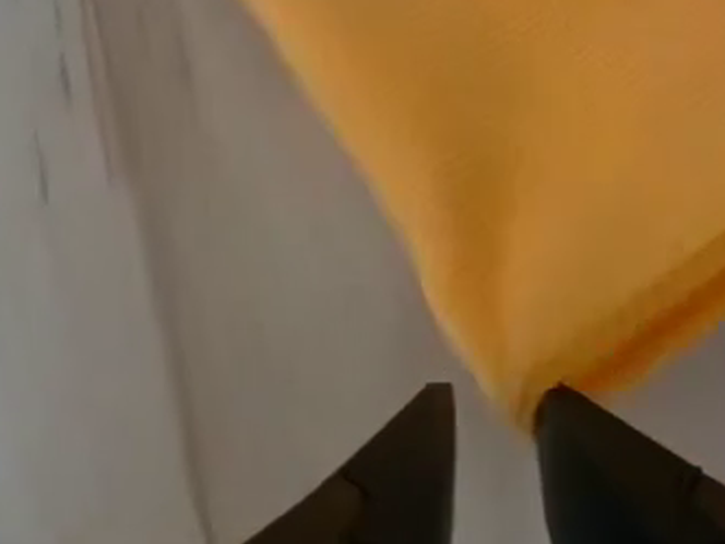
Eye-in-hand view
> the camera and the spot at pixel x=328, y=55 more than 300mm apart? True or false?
false
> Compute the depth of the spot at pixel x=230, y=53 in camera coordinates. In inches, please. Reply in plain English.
The spot at pixel x=230, y=53 is at a depth of 6.5in.
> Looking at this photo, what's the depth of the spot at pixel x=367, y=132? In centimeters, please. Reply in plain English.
Relative to the camera, the spot at pixel x=367, y=132 sits at a depth of 14.7cm.
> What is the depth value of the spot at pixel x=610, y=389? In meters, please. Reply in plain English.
The camera sees the spot at pixel x=610, y=389 at a depth of 0.140m.
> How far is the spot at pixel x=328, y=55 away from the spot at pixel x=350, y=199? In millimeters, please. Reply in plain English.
The distance separating the spot at pixel x=328, y=55 and the spot at pixel x=350, y=199 is roughly 31mm.
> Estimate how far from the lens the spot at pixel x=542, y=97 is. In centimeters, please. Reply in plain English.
Relative to the camera, the spot at pixel x=542, y=97 sits at a depth of 14.3cm.
